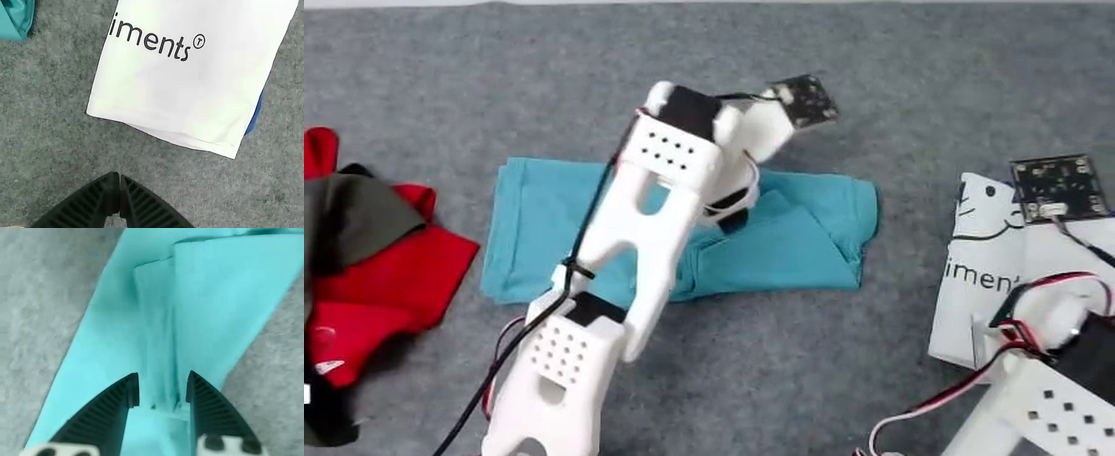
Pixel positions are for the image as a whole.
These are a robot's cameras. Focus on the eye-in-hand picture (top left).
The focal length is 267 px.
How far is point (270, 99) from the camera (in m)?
0.289
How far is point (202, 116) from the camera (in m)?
0.232
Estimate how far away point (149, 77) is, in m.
0.221
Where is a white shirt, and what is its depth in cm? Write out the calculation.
Position in the image: (197, 71)
Edge pixels: (108, 29), (267, 78)
Apparent size = sqrt((267 - 108)^2 + (78 - 29)^2) = 166 px
True size ≈ 14.0 cm
Distance = focal length * true size / apparent size = 267 * 14.0 / 166 = 22.5 cm
